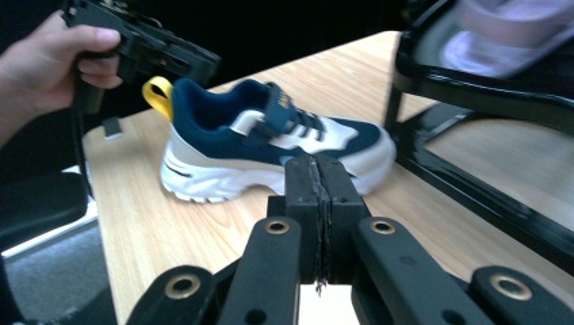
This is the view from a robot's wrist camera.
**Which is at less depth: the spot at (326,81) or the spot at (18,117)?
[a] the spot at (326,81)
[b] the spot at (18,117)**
b

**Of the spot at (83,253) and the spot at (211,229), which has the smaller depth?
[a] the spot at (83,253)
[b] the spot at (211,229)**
b

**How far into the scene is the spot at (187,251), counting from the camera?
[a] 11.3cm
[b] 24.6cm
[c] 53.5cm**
b

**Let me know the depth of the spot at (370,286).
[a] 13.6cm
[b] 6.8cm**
b

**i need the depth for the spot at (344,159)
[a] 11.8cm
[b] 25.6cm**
b

